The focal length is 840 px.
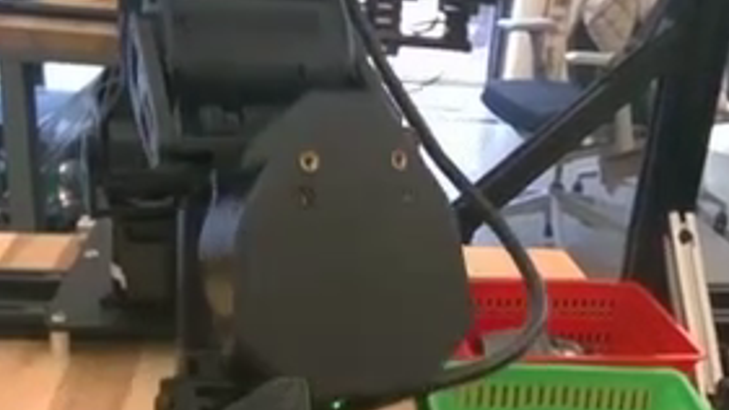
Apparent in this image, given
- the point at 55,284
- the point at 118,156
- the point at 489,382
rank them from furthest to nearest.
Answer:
the point at 55,284 → the point at 118,156 → the point at 489,382

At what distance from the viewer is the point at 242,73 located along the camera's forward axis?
27.5 cm

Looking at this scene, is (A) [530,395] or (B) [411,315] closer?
(B) [411,315]

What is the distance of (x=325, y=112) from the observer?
0.22 meters

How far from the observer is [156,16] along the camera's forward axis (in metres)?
0.28

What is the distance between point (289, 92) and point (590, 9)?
280.4cm

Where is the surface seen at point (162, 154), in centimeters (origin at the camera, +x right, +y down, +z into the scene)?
(-5.8, -1.4, 25.5)

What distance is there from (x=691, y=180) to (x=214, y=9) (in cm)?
41.4

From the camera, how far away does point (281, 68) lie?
0.28 m

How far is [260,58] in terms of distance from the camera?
0.914 ft

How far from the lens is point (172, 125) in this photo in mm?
261

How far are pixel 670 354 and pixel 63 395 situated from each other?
38.1 centimetres

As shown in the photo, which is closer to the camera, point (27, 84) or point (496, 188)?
point (496, 188)

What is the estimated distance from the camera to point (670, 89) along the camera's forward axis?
22.12 inches

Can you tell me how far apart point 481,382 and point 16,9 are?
1.76m

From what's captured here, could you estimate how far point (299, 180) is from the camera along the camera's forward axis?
8.27 inches

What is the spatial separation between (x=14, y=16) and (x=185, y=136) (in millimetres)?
1759

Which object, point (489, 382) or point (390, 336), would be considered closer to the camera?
point (390, 336)

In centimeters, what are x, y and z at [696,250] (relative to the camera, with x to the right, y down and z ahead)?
(23.7, 3.2, 57.9)

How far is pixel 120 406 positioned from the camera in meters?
0.51

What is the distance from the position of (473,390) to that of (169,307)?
0.23 meters

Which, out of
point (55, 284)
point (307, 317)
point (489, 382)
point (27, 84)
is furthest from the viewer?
point (27, 84)

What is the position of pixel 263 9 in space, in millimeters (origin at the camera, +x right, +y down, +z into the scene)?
(-32, -64, 288)
